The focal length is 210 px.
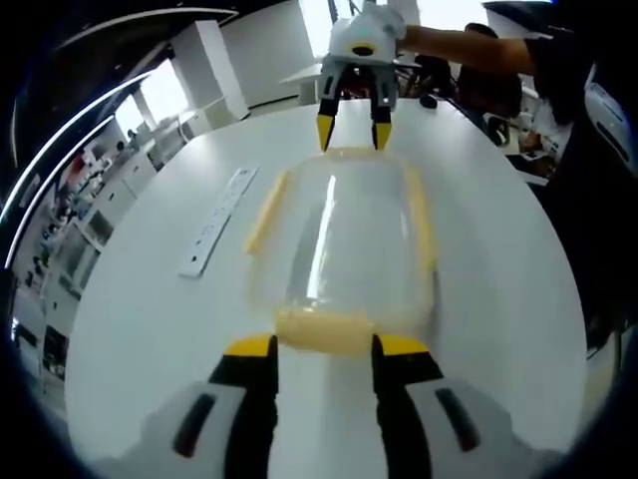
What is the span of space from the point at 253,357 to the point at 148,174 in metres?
2.453

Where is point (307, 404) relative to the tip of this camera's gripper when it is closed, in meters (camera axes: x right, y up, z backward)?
(-0.011, -0.101, -0.023)

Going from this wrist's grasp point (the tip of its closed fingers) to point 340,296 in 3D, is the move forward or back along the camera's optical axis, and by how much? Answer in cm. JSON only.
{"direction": "forward", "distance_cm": 8.9}

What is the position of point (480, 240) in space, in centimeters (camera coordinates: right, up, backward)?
(20.4, -0.3, -21.4)

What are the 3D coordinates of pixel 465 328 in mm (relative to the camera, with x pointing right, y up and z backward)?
(142, -89, -159)

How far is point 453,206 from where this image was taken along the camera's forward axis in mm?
258

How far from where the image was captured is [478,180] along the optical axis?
0.282 metres

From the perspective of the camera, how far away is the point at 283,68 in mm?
3552

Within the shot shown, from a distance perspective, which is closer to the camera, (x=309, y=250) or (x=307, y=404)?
(x=307, y=404)

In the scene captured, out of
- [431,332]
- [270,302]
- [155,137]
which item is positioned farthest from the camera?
[155,137]

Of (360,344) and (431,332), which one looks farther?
(431,332)

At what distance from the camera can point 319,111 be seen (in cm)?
22.8

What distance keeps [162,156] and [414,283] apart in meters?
2.644

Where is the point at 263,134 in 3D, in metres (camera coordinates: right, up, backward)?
(-0.182, 0.322, -0.574)

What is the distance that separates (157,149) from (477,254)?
8.917 feet

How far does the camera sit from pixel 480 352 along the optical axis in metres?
0.138

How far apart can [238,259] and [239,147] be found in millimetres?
432

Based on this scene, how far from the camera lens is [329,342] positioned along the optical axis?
4.44 inches

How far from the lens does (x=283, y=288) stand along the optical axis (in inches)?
9.13

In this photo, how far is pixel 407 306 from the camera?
190 millimetres

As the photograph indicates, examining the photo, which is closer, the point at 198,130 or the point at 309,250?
the point at 309,250

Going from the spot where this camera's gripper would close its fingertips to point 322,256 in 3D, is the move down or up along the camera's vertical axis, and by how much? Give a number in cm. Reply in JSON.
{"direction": "up", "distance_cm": 2.9}

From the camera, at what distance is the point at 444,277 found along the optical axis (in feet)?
0.654

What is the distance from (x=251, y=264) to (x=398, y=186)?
0.798 ft

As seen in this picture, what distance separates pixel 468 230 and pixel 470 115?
3.793ft

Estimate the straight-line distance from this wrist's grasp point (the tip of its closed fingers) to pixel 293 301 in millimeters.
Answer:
100

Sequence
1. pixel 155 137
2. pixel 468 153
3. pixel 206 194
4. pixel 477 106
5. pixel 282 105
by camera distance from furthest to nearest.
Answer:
1. pixel 282 105
2. pixel 155 137
3. pixel 477 106
4. pixel 206 194
5. pixel 468 153
